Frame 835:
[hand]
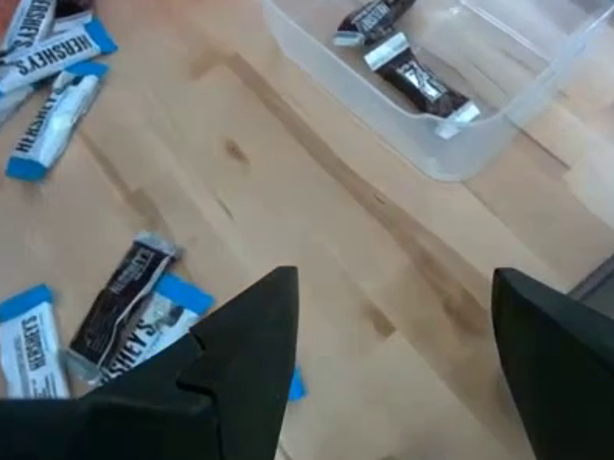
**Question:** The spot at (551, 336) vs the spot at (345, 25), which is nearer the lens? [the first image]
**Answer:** spot at (551, 336)

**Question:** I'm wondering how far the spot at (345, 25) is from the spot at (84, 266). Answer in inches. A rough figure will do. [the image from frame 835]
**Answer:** 9

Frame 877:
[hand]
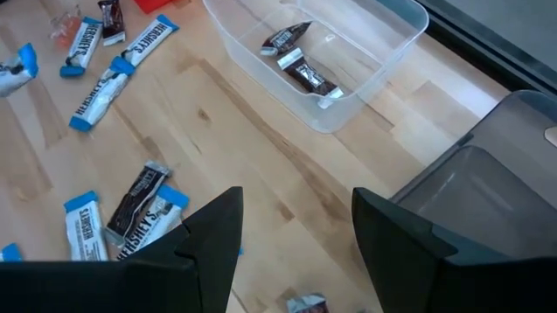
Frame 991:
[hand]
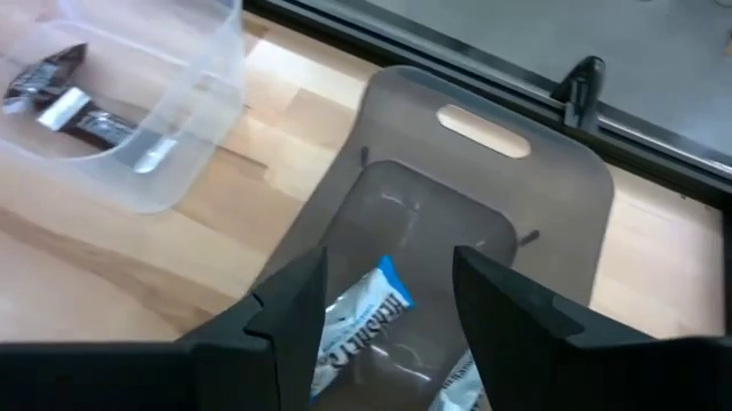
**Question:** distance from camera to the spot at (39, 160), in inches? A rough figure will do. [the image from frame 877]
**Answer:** 12

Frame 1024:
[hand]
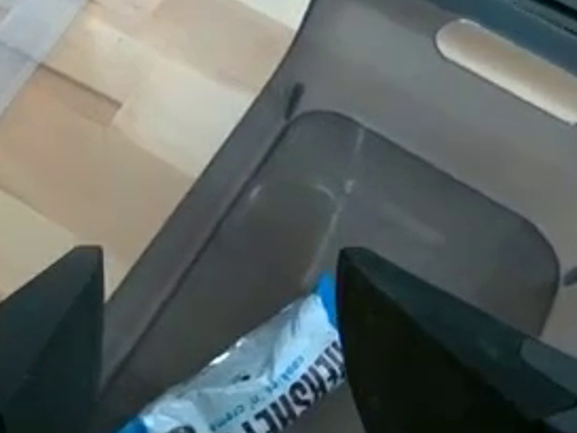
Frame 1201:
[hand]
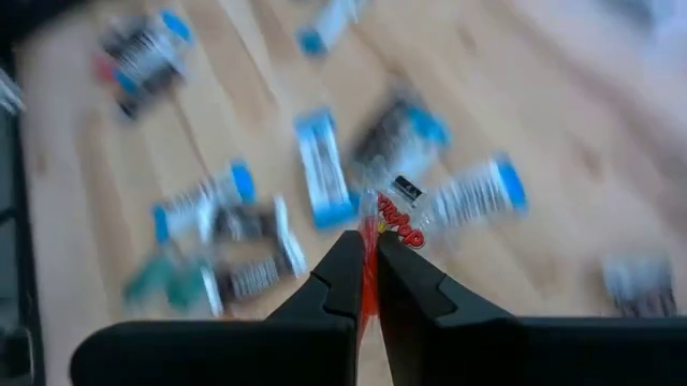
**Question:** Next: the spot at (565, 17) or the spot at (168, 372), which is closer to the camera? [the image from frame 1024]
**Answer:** spot at (168, 372)

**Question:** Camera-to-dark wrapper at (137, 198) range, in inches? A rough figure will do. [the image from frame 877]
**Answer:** 11

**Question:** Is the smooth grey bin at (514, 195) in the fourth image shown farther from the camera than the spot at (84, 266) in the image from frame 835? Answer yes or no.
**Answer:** no

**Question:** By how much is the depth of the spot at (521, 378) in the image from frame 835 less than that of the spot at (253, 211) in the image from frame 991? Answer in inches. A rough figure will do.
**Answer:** 6

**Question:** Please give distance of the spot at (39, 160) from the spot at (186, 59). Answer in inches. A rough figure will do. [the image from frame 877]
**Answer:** 8

